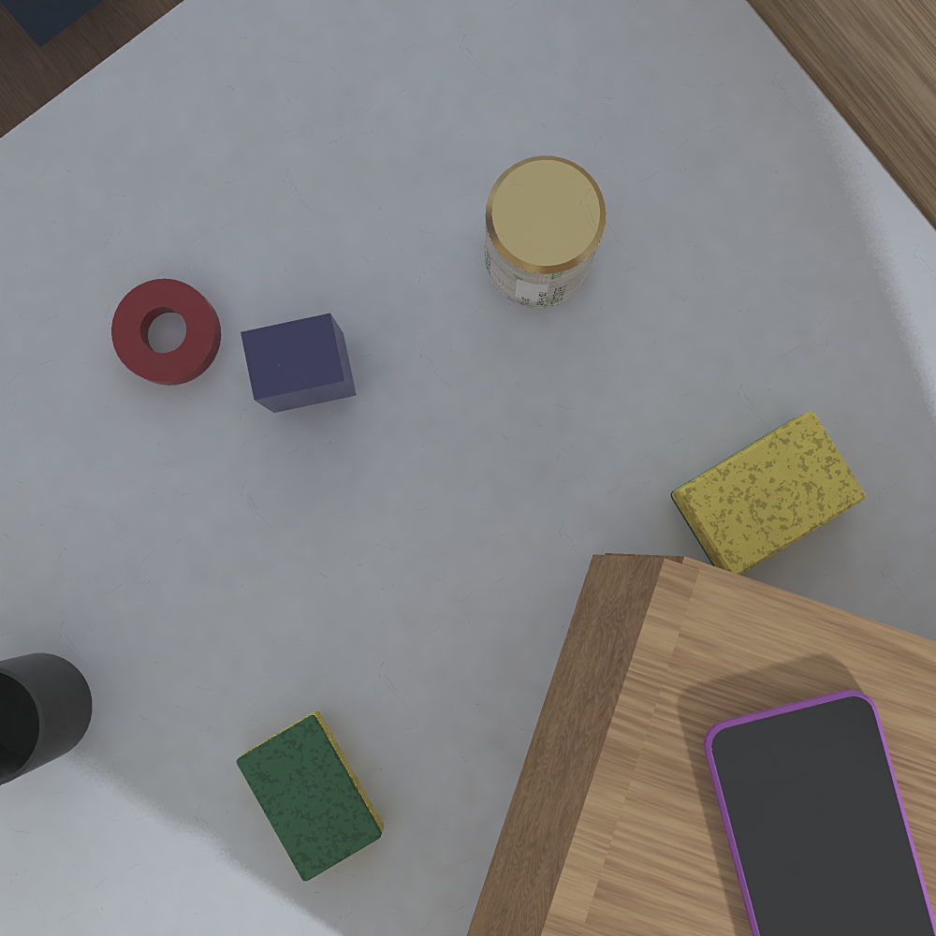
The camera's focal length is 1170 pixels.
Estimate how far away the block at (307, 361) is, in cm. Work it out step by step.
Physical span ≈ 6.4 cm
Opposite edges: (249, 374), (346, 353)
Apparent span = √((346 − 249)² + (374 − 353)²) = 99 px
Depth = focal length × physical span ÷ apparent span = 1170 × 6.4 ÷ 99 = 75.6 cm
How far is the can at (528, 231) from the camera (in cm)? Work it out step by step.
Physical span ≈ 7.2 cm
Opposite edges: (485, 231), (603, 231)
Apparent span = 603 − 485 = 118 px
Depth = focal length × physical span ÷ apparent span = 1170 × 7.2 ÷ 118 = 71.4 cm
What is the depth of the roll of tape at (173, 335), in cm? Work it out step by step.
Physical span ≈ 7.5 cm
Opposite edges: (117, 307), (215, 356)
Apparent span = √((215 − 117)² + (356 − 307)²) = 110 px
Depth = focal length × physical span ÷ apparent span = 1170 × 7.5 ÷ 110 = 79.8 cm
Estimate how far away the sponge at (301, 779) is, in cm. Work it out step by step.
Physical span ≈ 9.3 cm
Opposite edges: (276, 734), (345, 857)
Apparent span = √((345 − 276)² + (857 − 734)²) = 141 px
Depth = focal length × physical span ÷ apparent span = 1170 × 9.3 ÷ 141 = 77.2 cm
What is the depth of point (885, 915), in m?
0.472
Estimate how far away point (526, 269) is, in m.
0.714
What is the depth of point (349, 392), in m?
0.798
